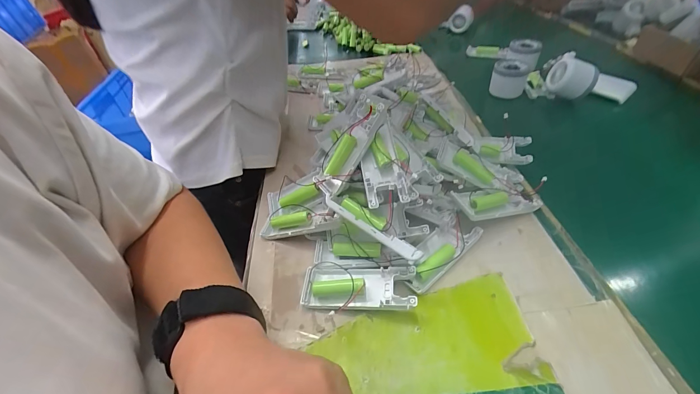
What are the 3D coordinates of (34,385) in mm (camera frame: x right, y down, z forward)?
(-118, 70, 117)

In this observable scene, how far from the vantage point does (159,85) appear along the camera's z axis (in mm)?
352

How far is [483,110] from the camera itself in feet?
2.098

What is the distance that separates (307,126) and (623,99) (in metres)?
0.544

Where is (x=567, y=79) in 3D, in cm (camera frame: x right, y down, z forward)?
(36.7, -19.8, 52.6)

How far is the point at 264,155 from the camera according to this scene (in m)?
0.432

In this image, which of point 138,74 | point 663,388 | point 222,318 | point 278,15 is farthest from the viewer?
point 278,15

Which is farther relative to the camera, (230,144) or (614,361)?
(230,144)

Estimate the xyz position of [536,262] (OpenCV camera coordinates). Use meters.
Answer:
(0.186, 0.065, 0.311)

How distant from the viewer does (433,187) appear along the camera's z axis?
0.329 m

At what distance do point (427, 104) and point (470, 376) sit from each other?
1.038ft

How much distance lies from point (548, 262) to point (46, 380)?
36.7cm

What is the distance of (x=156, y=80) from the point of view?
350mm

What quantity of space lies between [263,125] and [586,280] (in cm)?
40.4

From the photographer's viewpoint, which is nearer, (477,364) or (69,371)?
(69,371)

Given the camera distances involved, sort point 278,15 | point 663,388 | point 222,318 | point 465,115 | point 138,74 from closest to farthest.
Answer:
point 222,318
point 663,388
point 138,74
point 278,15
point 465,115

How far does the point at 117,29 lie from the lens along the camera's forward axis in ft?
1.082

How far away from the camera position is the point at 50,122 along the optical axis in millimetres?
157

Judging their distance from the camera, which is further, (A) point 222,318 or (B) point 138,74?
(B) point 138,74

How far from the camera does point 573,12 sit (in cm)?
83.3

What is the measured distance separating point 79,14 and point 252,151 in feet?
0.720

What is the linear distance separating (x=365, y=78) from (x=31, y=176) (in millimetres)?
426

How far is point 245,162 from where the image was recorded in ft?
1.383
